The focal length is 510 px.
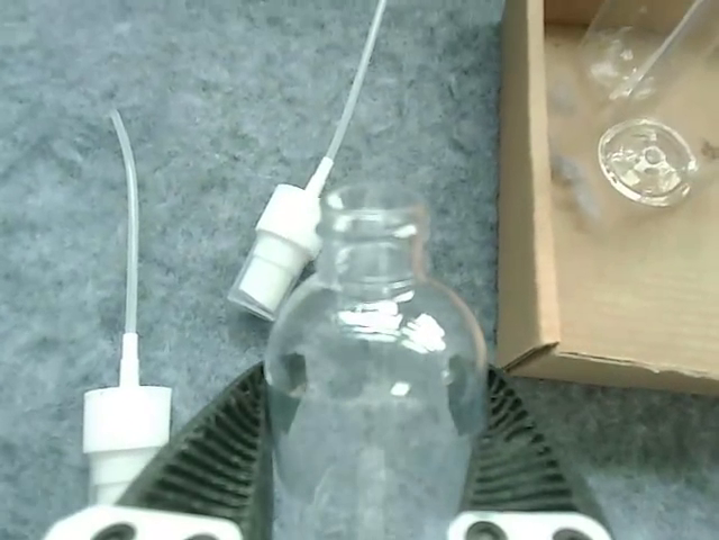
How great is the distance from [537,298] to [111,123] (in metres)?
0.166

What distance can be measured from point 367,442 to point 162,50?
184 millimetres

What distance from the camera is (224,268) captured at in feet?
0.571

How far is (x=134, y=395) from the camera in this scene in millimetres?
144

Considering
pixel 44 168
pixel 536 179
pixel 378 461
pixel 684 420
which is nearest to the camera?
pixel 378 461

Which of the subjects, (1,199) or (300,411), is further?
(1,199)

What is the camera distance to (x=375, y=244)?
0.099 m

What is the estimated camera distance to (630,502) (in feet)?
0.501

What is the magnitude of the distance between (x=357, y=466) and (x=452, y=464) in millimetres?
18

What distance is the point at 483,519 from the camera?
0.077m

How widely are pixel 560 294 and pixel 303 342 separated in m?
0.108

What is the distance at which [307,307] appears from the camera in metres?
0.102

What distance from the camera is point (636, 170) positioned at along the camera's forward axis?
0.626ft

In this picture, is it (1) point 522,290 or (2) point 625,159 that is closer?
(1) point 522,290

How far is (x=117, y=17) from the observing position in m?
0.210

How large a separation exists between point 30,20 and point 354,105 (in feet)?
0.460

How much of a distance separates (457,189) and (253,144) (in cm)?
7.8

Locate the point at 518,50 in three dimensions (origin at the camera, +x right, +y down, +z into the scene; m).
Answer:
(0.050, -0.076, 0.175)

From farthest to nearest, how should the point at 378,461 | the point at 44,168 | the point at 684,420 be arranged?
the point at 44,168 → the point at 684,420 → the point at 378,461

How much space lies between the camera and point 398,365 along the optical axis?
94 mm

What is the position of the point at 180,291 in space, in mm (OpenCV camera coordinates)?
(-65, 7, 171)

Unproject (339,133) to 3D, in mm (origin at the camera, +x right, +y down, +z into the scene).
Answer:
(-12, -52, 193)

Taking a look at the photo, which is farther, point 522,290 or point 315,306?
point 522,290
